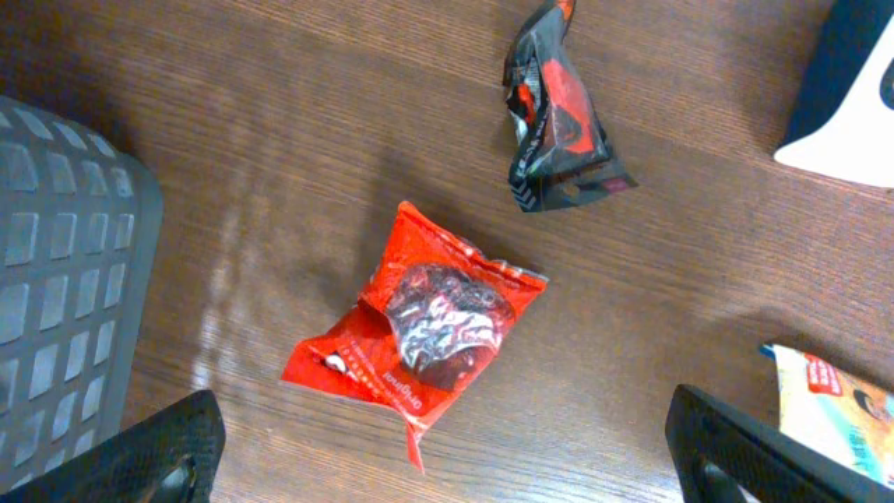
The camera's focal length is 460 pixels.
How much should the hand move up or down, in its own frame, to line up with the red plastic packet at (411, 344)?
It's 4.1 in down in the gripper's frame.
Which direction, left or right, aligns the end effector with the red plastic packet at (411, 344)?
My answer: left.
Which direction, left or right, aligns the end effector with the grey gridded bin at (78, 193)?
My answer: left.
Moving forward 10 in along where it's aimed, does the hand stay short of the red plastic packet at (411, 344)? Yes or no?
No
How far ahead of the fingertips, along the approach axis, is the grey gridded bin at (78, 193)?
5.8 in.
